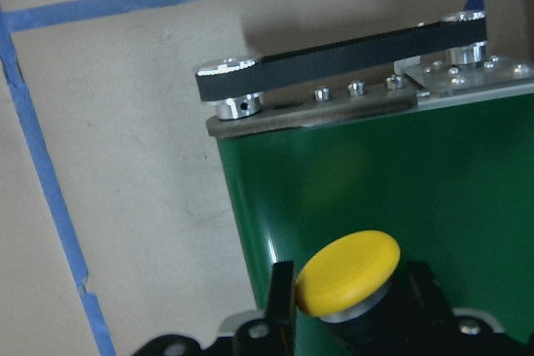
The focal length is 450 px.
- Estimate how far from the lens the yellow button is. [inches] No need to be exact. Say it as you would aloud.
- five inches
